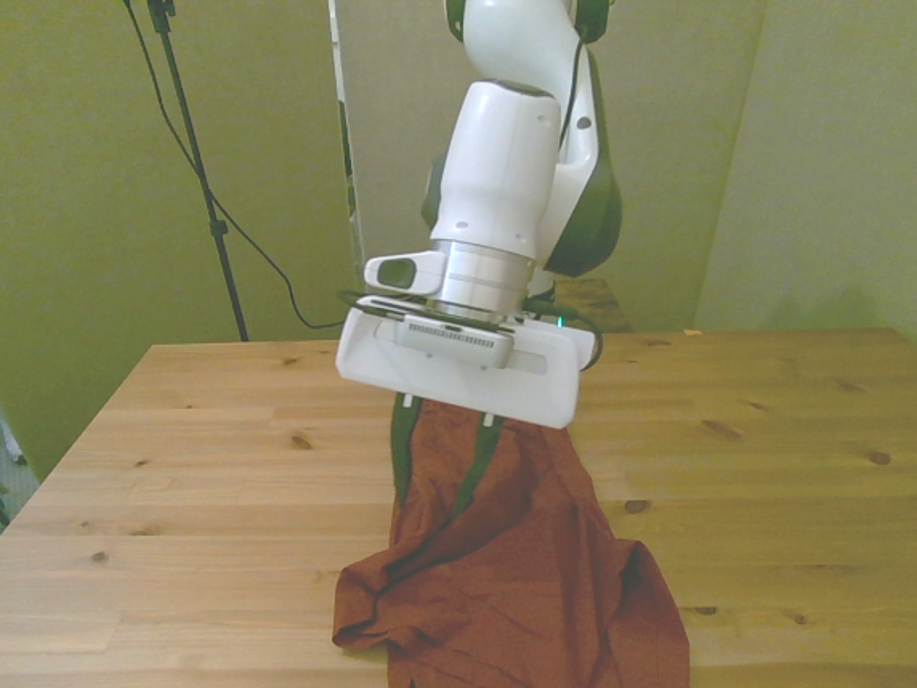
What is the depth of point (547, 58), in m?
0.624
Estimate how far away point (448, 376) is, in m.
0.513
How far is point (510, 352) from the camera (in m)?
0.504
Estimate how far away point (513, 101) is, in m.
0.460
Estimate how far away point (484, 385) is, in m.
0.508
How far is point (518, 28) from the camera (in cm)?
62.1
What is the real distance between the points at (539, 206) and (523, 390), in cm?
14.4
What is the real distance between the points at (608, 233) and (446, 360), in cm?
19.1
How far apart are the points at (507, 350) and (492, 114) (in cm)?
17.7
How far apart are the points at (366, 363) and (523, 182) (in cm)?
19.0
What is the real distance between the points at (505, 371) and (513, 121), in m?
0.188
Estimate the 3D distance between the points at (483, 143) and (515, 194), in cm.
4.4
